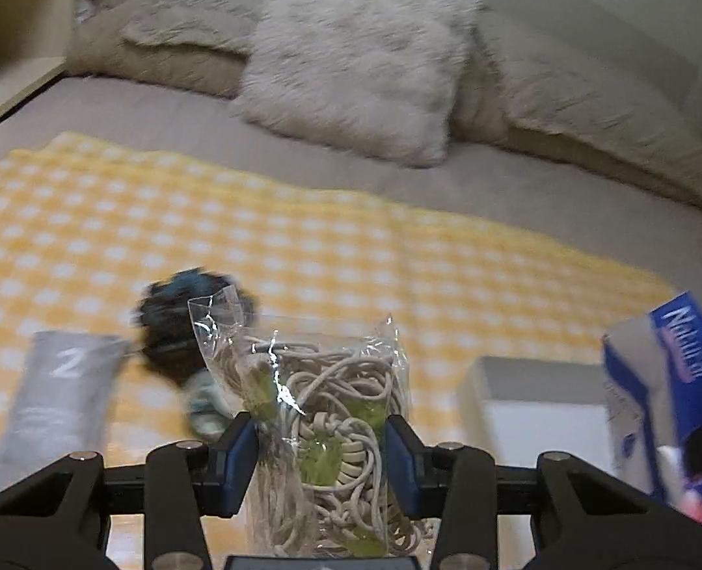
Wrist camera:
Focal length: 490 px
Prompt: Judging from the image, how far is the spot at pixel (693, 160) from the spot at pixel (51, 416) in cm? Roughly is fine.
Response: Approx. 141 centimeters

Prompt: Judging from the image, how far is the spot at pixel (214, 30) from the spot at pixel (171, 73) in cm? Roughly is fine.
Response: Approx. 11 centimeters

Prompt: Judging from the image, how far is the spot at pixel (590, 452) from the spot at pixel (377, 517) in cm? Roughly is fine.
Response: Approx. 35 centimeters

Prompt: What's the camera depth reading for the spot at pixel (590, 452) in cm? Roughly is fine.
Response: Approx. 39 centimeters

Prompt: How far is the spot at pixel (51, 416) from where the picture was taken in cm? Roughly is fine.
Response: Approx. 25 centimeters

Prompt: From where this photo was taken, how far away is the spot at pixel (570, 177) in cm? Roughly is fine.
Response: Approx. 97 centimeters

